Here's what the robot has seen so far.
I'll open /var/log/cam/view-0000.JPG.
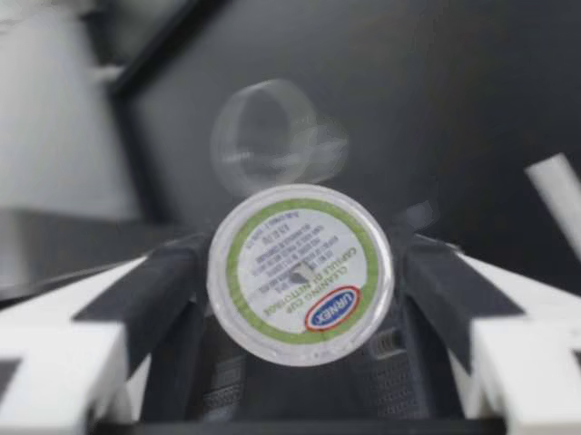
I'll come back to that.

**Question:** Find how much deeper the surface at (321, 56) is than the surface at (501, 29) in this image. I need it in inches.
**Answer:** 3.5

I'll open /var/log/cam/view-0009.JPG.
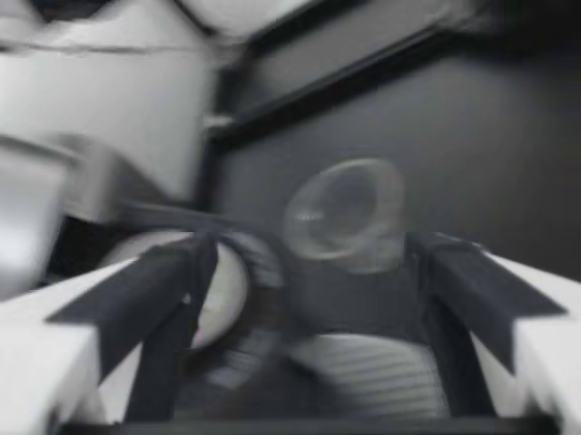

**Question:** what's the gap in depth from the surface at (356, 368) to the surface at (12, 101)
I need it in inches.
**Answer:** 6.3

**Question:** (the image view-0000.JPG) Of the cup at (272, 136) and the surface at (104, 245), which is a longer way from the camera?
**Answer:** cup at (272, 136)

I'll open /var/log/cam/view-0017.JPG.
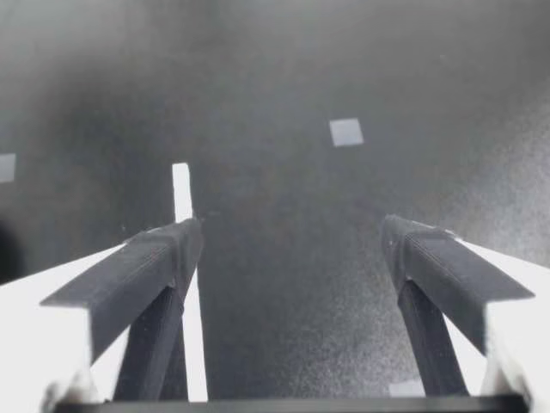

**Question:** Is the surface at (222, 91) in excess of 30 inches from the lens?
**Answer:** No

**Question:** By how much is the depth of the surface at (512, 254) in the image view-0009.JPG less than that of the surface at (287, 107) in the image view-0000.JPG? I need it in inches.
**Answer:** 3.2

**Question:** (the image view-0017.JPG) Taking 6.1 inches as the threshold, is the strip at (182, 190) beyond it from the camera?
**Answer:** Yes

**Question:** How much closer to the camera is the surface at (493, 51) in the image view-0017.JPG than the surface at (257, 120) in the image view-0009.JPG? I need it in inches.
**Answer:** 12.0

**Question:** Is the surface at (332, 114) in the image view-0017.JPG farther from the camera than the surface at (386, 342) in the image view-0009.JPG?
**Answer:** No

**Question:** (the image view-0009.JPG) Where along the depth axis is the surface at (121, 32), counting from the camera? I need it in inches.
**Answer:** 29.0

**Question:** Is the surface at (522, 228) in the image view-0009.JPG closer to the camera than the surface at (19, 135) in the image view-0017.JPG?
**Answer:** No

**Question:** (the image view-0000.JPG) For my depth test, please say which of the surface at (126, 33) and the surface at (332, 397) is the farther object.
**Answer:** surface at (126, 33)

